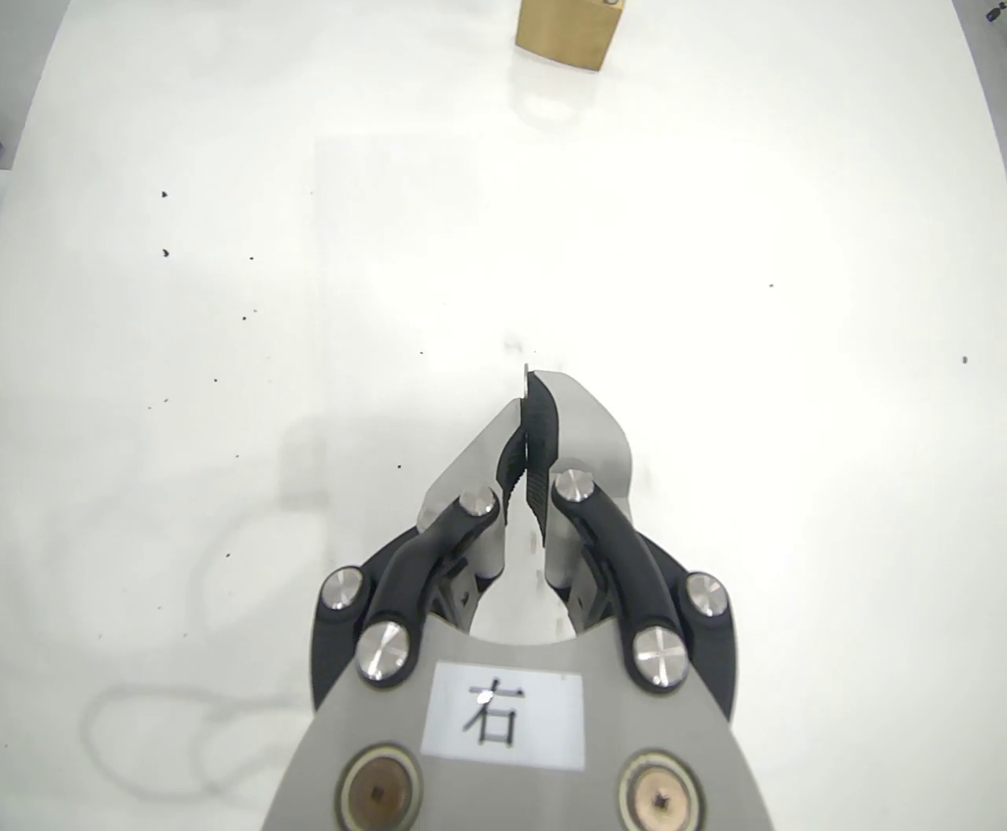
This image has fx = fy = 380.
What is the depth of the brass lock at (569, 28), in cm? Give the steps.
Real size ≈ 4.5 cm
Edges: (518, 20), (613, 36)
Size in pixels = √((613 - 518)² + (36 - 20)²) = 96 px
Distance from the camera = focal length · real size / size in pixels = 380 · 4.5 / 96 = 17.8 cm
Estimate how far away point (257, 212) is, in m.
0.159
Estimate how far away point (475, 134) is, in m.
0.172
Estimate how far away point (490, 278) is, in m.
0.165
